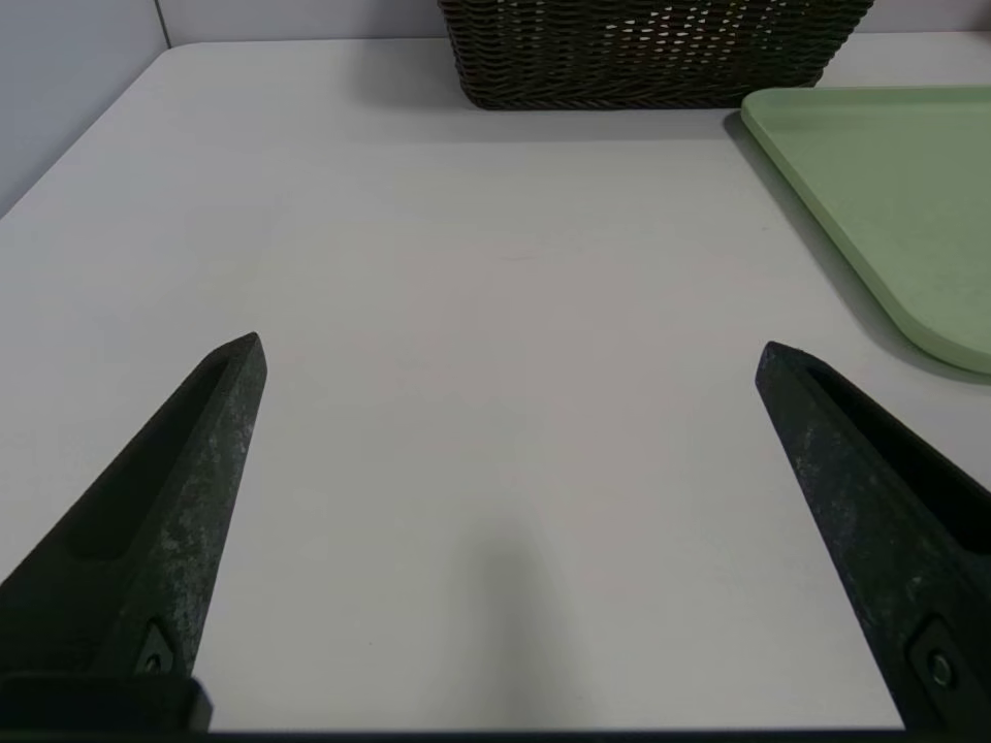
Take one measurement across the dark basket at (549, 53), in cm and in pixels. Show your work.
Real size ≈ 24.1 cm
Edges: (454, 54), (833, 54)
Size in pixels = 833 - 454 = 379 px
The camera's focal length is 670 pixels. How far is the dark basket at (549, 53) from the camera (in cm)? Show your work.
Depth = focal length · real size / size in pixels = 670 · 24.1 / 379 = 42.6 cm
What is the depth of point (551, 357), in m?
0.264
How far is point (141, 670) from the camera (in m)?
0.069
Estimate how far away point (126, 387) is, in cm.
25.8
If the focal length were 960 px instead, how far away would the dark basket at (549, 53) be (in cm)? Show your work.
Depth = focal length · real size / size in pixels = 960 · 24.1 / 379 = 61.0 cm
